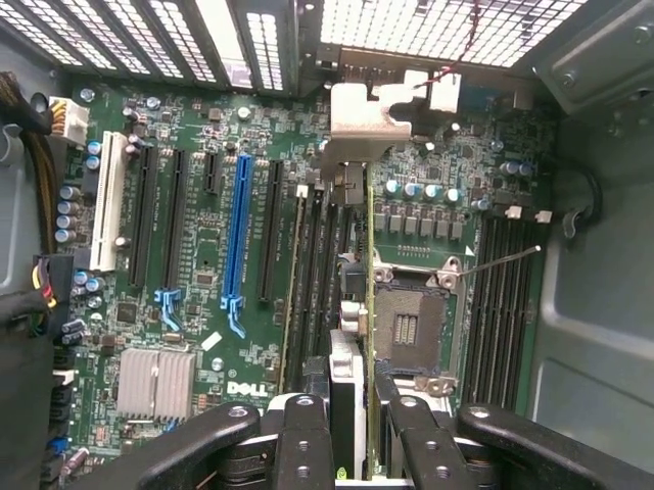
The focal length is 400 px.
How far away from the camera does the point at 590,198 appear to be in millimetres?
241

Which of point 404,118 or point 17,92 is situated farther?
point 404,118

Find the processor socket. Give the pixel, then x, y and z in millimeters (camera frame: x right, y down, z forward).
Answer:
[408,325], at (55, 50, 267)

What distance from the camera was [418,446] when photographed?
8.4 cm

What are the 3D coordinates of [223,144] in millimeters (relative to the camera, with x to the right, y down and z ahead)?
(-67, -69, 261)

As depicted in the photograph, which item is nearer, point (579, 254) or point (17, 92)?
point (17, 92)

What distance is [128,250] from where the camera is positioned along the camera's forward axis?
25.8 cm

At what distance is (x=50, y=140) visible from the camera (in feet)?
0.79

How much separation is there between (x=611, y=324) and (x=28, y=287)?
339 millimetres

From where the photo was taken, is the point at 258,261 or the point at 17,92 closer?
the point at 17,92

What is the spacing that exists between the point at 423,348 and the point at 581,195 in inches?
5.45

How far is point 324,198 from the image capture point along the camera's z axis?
25.8 cm

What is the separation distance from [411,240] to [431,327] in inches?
2.34

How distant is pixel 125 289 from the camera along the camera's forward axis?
25.9 cm

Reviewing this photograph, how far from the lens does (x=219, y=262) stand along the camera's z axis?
10.31 inches

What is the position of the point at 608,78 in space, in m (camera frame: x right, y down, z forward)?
(0.133, -0.081, 0.188)

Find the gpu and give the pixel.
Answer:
[368, 255]

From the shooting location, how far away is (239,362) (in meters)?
0.26

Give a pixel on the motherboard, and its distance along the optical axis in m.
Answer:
(204,264), 0.261 m

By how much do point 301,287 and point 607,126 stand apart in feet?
0.66
